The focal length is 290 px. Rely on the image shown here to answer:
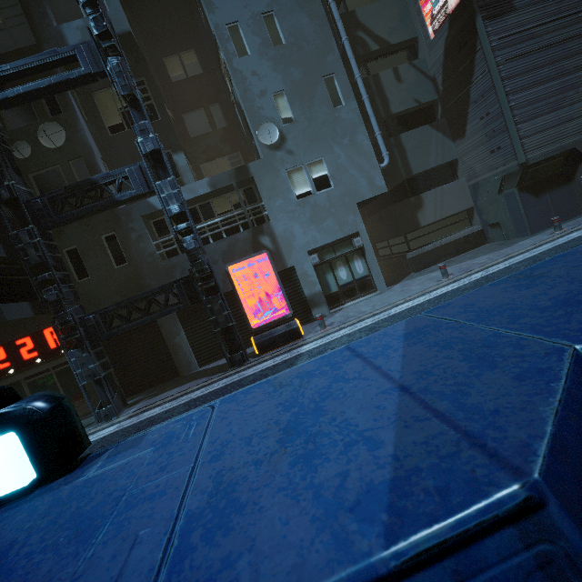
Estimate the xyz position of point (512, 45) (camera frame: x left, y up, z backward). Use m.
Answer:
(-8.54, 9.48, -11.22)

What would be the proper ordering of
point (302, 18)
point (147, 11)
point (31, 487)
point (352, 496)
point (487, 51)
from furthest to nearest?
point (147, 11)
point (302, 18)
point (487, 51)
point (31, 487)
point (352, 496)

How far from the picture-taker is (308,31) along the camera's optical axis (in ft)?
38.7

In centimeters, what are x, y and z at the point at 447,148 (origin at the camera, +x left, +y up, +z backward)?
(-768, 697, -1424)

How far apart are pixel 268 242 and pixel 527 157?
1077cm

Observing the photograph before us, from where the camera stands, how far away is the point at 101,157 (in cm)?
1160

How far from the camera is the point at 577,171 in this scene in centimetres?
1237

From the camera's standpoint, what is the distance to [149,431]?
1585 millimetres

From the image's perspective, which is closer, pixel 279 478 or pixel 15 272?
pixel 279 478

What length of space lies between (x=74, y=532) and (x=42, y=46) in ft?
53.2

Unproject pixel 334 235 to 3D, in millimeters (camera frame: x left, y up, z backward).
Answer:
(-1817, 2315, -12242)

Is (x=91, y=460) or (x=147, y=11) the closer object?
(x=91, y=460)

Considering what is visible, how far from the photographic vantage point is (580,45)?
11547 millimetres

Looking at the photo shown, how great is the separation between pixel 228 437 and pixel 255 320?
36.1 feet

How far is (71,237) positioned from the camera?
11.1 m

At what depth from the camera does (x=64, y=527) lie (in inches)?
39.6

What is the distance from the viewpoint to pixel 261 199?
40.0 ft

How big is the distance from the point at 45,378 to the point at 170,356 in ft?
16.2

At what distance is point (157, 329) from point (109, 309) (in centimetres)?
237

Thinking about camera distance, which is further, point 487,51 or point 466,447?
point 487,51

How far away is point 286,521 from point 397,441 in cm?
35

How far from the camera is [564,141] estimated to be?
11.6m

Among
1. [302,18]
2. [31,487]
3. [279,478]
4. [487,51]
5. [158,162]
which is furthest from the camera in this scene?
[302,18]
